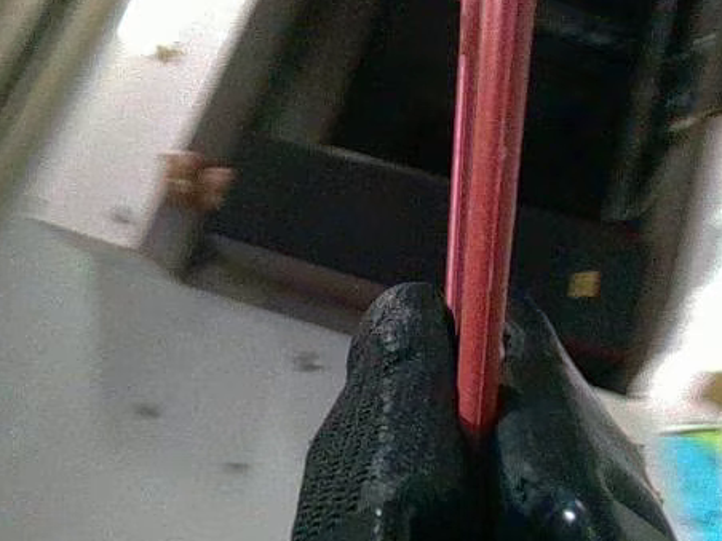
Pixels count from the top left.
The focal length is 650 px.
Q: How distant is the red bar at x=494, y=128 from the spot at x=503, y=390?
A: approx 1.0 inches
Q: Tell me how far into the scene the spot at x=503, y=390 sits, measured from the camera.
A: Around 2.6 inches.
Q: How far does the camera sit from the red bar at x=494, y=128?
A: 2.4 inches, roughly.
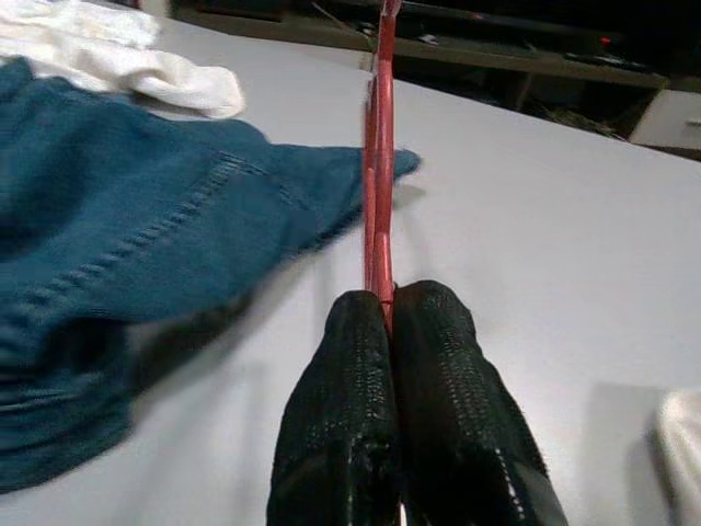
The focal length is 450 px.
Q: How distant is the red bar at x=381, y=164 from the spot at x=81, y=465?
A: approx 6.2 inches
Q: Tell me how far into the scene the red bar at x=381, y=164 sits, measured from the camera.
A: Around 4.5 inches.
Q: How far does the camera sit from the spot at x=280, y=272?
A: 10.4 inches, roughly.
